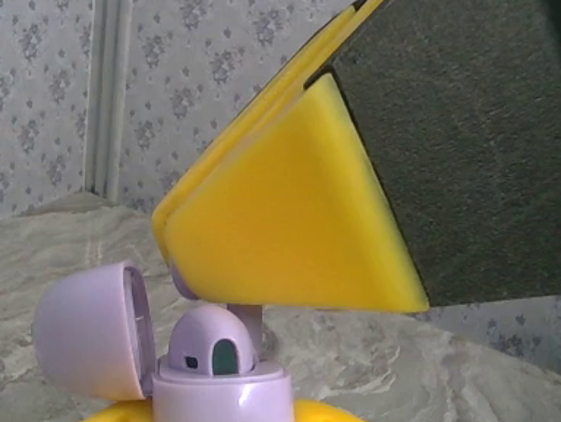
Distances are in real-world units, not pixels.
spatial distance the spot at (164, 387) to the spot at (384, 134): 0.04 meters
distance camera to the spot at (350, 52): 0.07 meters
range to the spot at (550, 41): 0.07 meters
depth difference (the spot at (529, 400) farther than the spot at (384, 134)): 0.55 meters
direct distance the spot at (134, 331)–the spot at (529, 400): 0.64 meters
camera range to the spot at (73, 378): 0.08 meters
